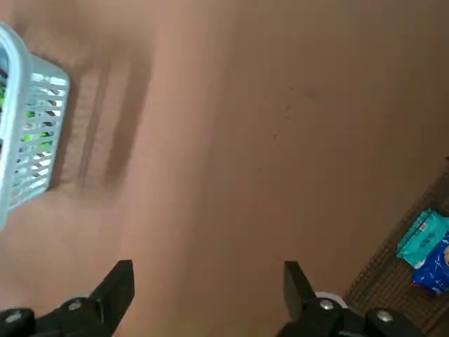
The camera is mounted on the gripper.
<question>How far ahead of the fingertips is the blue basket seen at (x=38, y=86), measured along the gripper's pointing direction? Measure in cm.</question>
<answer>Approximately 26 centimetres.</answer>
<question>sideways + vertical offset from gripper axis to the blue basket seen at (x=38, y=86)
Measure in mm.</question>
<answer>To line the gripper up with the blue basket seen at (x=38, y=86) in its own frame, it should move 271 millimetres left and 150 millimetres up.</answer>
